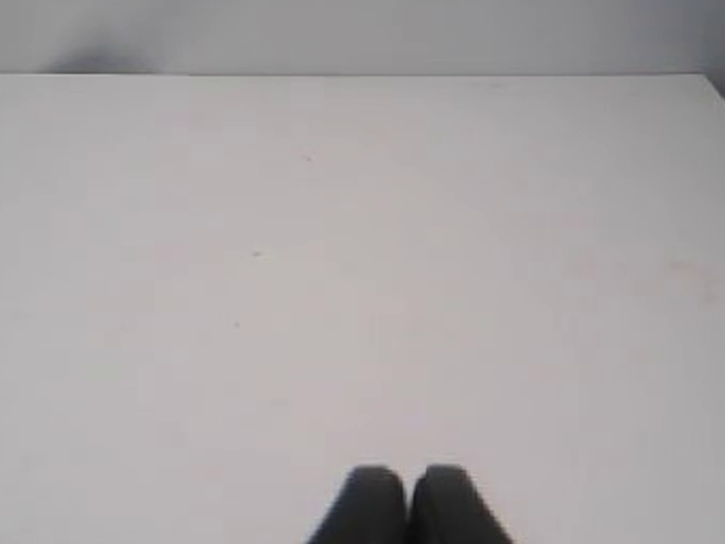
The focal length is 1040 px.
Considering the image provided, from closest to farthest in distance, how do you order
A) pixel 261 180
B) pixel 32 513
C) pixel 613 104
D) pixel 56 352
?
pixel 32 513 < pixel 56 352 < pixel 261 180 < pixel 613 104

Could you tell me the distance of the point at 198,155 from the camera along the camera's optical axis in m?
0.61

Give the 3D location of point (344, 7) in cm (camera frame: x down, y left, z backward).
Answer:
(-17.3, 1.2, -68.9)

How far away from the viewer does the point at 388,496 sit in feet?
0.35

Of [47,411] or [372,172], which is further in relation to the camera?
[372,172]

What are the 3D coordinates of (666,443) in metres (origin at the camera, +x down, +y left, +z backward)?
(0.066, -0.117, -0.397)

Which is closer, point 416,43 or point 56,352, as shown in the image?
point 56,352

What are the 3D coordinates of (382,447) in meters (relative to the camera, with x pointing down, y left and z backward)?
(0.067, -0.008, -0.395)

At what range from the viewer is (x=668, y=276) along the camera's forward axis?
500 millimetres

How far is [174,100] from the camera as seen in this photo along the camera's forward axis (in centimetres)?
67.9

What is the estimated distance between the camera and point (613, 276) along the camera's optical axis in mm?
500

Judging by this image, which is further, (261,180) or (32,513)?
(261,180)

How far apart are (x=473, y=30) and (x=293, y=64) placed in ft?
0.40

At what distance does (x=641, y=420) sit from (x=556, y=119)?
0.29 metres

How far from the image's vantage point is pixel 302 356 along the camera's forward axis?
1.456 feet

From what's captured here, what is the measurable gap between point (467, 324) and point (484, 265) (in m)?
0.05

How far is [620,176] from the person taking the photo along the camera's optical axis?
0.59 meters

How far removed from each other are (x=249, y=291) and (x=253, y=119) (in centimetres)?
19.8

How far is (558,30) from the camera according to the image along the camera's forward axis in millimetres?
699

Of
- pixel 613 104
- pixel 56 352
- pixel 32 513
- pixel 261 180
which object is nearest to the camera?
pixel 32 513

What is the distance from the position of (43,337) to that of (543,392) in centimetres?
21.5

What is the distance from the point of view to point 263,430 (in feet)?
1.32

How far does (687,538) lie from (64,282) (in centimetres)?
29.9
